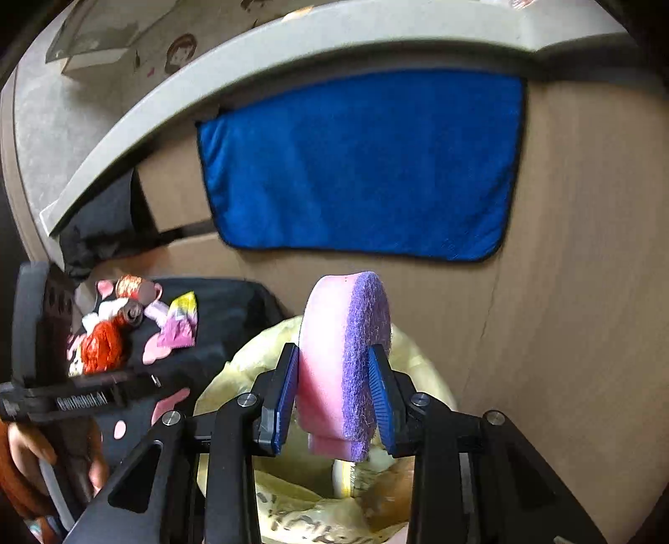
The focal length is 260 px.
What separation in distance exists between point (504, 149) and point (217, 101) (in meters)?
0.33

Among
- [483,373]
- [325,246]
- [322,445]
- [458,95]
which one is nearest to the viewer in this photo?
[322,445]

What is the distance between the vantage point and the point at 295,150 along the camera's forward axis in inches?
9.62

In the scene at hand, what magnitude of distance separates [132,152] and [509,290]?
60.4 cm

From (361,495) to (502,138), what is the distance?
0.33 metres

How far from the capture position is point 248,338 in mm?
318

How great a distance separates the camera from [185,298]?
37.2 centimetres

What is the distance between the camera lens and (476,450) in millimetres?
61

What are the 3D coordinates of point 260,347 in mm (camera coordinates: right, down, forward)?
(-79, 70, 267)

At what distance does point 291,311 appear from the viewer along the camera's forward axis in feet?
1.31

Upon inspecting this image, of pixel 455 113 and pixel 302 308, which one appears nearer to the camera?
pixel 455 113

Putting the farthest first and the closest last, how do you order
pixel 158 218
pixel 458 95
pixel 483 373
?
pixel 483 373 > pixel 158 218 > pixel 458 95

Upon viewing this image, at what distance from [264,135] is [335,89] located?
3.63 inches

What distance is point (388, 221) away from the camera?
0.27 m

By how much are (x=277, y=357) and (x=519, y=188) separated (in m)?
0.32

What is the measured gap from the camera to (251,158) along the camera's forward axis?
0.848 feet

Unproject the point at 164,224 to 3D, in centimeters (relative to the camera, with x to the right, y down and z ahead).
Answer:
(-28.5, -9.9, 35.9)

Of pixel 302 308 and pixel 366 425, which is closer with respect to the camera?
pixel 366 425

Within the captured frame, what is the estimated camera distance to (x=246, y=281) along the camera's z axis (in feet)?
1.24

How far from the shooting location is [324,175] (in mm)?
256

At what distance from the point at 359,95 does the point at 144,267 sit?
0.52m

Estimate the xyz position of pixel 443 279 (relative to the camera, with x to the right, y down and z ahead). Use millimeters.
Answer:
(138, -5, 304)
